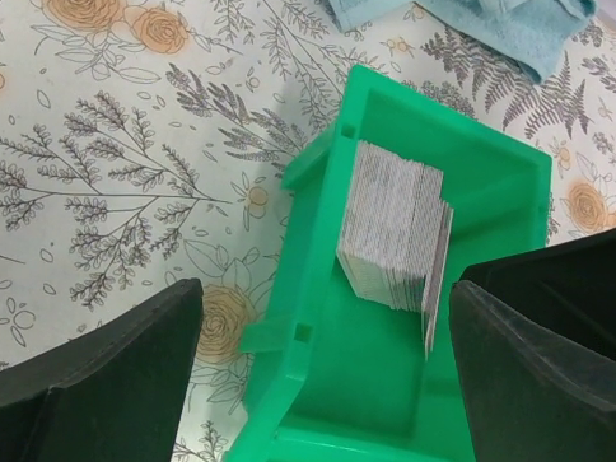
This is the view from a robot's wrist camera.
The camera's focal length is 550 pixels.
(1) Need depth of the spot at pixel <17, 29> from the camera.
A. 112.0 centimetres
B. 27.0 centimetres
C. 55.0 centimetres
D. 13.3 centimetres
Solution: B. 27.0 centimetres
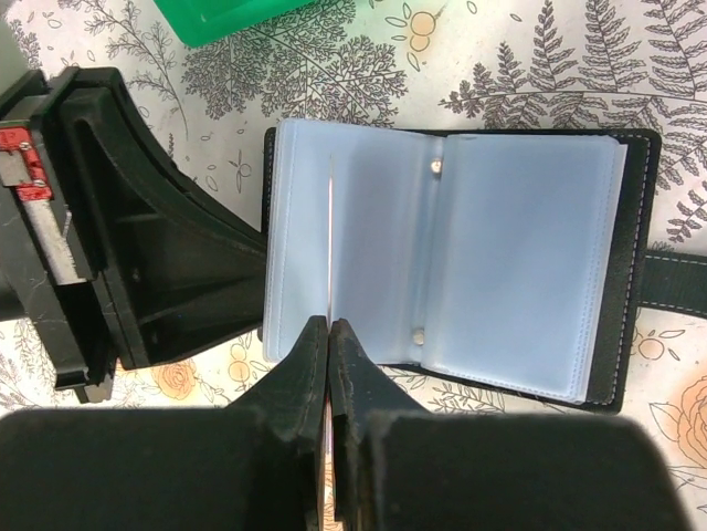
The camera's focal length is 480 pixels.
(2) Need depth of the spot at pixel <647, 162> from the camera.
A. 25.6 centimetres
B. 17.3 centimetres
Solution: B. 17.3 centimetres
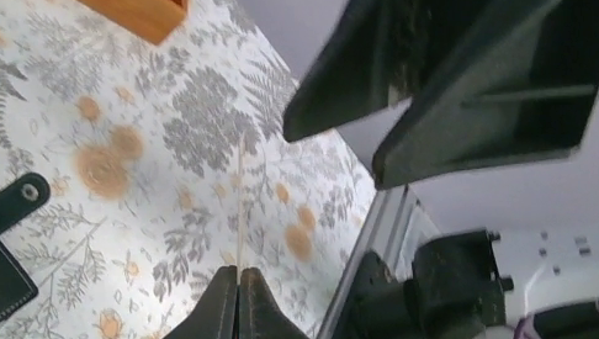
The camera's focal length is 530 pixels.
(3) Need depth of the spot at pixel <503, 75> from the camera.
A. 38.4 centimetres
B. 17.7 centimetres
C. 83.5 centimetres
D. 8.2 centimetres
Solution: B. 17.7 centimetres
